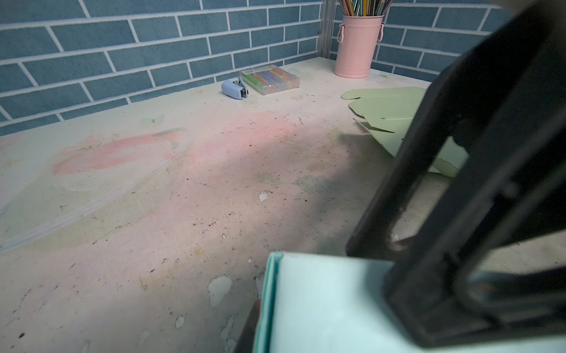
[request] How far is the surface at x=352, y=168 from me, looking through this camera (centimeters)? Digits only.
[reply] 25.8
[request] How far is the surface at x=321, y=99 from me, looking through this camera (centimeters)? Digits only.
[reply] 42.5
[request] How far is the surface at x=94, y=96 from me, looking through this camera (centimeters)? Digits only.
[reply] 42.0
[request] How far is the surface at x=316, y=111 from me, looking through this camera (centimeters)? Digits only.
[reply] 38.4
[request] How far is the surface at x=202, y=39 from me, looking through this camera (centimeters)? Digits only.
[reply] 49.0
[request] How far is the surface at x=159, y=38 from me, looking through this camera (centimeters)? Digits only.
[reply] 43.8
